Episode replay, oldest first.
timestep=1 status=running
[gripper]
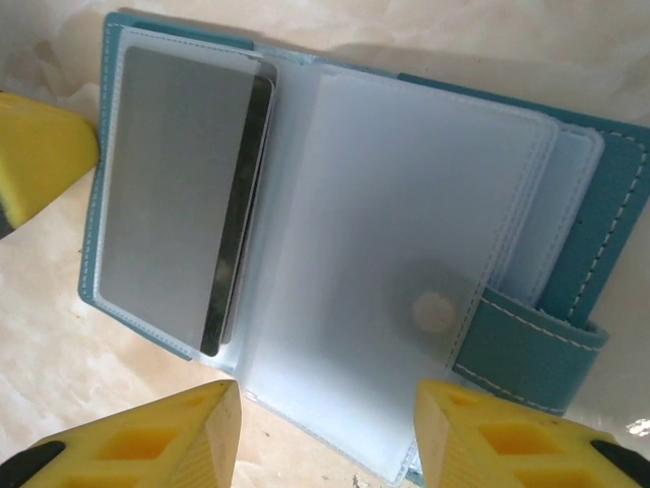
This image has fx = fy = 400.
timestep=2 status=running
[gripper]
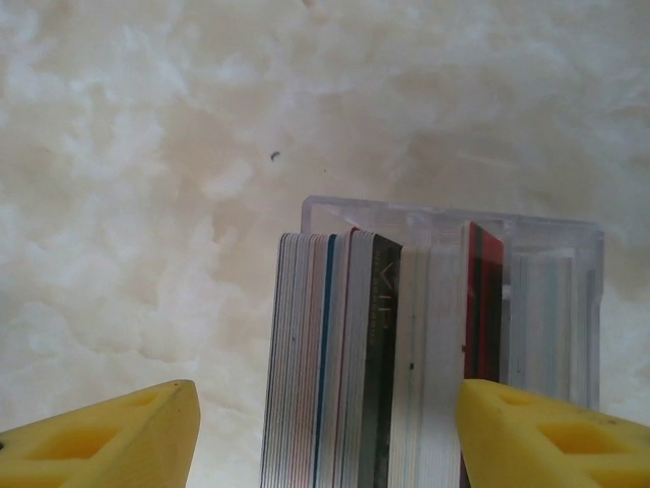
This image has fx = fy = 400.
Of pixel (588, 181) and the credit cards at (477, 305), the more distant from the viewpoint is pixel (588, 181).
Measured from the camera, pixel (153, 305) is 19.2cm away.
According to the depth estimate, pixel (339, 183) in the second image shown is 19.0cm from the camera.
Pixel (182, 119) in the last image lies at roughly 20.1cm from the camera.
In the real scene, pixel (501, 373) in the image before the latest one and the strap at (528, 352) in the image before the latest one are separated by 0.8cm, point to point.
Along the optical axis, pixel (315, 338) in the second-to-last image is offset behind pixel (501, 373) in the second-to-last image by 2.2cm.
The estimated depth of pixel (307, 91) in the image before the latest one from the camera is 10.3cm.
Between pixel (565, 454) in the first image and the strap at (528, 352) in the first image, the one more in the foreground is pixel (565, 454) in the first image.
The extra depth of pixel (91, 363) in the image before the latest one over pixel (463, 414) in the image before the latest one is 9.7cm.
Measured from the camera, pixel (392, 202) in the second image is 18.7cm away.
